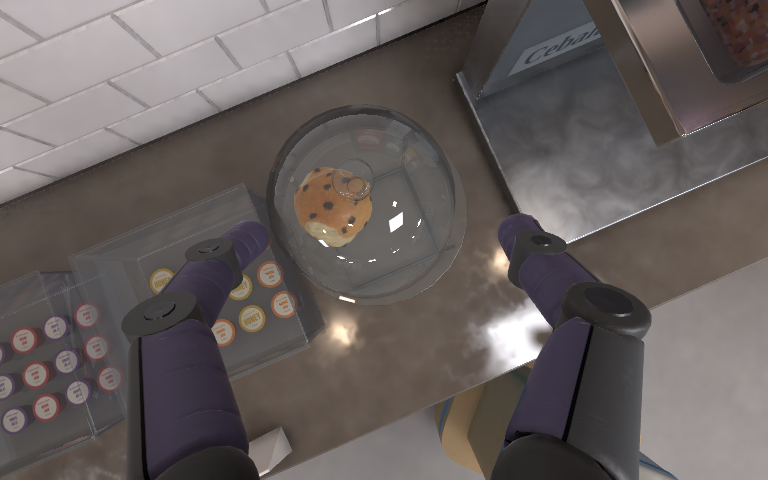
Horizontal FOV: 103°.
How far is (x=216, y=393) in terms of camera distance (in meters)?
0.064

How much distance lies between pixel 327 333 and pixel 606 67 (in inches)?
25.63

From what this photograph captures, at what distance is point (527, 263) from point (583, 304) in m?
0.027

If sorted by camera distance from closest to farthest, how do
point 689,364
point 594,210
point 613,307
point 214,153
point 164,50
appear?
point 613,307, point 164,50, point 594,210, point 214,153, point 689,364

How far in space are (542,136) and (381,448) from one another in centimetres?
135.5

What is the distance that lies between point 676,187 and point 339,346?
615mm

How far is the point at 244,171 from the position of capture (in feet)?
1.765

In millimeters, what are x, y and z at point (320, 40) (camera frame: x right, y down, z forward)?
(-100, -313, 480)

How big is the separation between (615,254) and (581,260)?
5.9cm

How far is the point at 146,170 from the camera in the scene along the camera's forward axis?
0.540 meters

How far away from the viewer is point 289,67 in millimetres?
508

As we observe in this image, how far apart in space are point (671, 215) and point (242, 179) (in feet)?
2.439

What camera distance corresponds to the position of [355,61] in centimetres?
54.8

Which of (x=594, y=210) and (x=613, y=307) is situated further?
(x=594, y=210)

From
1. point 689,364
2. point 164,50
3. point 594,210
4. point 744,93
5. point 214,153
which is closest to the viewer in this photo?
point 744,93

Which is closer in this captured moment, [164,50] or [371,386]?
[164,50]

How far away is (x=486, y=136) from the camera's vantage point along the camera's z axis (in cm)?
51.1

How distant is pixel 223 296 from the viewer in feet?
0.334

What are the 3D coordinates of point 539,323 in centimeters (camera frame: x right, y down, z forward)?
(26.2, 14.1, 51.5)

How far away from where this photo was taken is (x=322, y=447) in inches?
19.95

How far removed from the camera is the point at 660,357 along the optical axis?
1.314 metres

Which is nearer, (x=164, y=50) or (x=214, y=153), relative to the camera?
(x=164, y=50)

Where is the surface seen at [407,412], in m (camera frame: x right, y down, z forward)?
(0.039, 0.287, 0.509)
